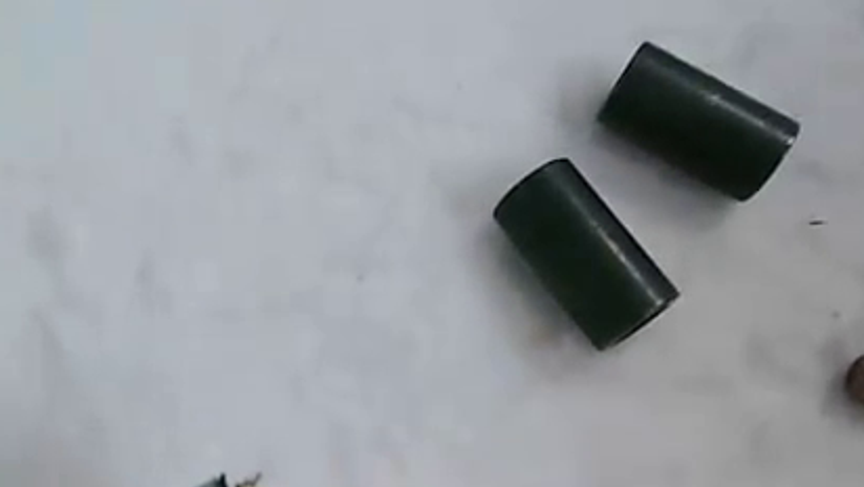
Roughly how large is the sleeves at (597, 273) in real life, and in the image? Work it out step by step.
Real size ≈ 3.6 cm
Endpoints: (522, 182), (641, 326)
Size in pixels = √((641 - 522)² + (326 - 182)²) = 187 px
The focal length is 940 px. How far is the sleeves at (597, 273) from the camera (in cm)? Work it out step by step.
Distance from the camera = focal length × real size / size in pixels = 940 × 3.6 / 187 = 18.1 cm
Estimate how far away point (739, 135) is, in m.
0.184
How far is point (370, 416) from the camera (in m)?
0.179
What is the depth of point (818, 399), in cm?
17.7
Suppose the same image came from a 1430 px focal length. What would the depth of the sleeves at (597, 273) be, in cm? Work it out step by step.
Distance from the camera = focal length × real size / size in pixels = 1430 × 3.6 / 187 = 27.5 cm
